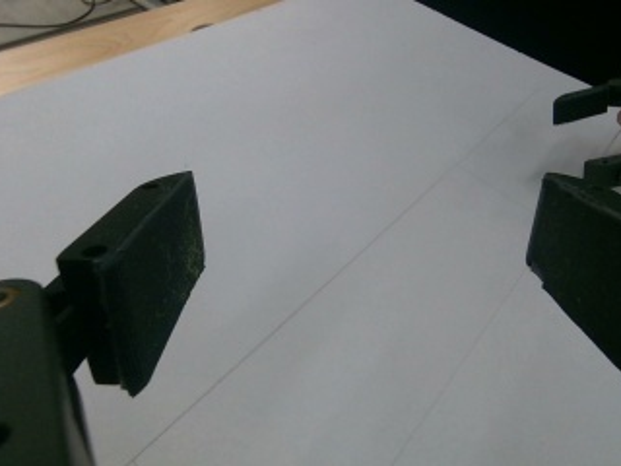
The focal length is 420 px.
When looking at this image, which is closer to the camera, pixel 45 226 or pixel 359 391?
pixel 359 391

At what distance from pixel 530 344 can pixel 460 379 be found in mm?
56

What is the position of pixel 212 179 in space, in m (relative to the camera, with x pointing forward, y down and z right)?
(0.313, -0.039, -0.071)

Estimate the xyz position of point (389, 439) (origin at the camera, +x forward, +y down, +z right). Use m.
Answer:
(0.210, 0.105, 0.040)

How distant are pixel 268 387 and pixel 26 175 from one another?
0.735 ft

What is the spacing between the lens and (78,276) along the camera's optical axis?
69 millimetres

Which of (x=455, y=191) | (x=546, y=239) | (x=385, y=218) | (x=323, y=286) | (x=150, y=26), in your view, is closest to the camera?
(x=546, y=239)

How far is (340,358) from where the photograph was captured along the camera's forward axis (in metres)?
0.235

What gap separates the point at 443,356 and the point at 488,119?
0.872ft

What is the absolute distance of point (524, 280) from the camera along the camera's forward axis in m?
0.282

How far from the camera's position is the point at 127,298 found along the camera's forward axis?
7.2cm

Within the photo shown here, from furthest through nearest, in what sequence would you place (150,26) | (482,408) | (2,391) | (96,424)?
(150,26) > (482,408) > (96,424) > (2,391)

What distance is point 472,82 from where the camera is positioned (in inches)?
17.59

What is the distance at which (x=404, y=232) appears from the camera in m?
0.300

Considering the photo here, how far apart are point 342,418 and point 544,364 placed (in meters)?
0.129

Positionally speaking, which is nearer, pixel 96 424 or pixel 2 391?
pixel 2 391

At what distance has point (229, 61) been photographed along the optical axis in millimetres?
417

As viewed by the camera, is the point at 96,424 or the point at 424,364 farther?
the point at 424,364

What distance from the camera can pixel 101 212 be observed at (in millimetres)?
284

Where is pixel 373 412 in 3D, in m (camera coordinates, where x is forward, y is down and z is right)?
(0.218, 0.094, 0.033)

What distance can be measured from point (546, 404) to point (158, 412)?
0.208 meters

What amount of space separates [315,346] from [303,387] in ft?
0.078

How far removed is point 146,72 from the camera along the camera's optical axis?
39.0 centimetres
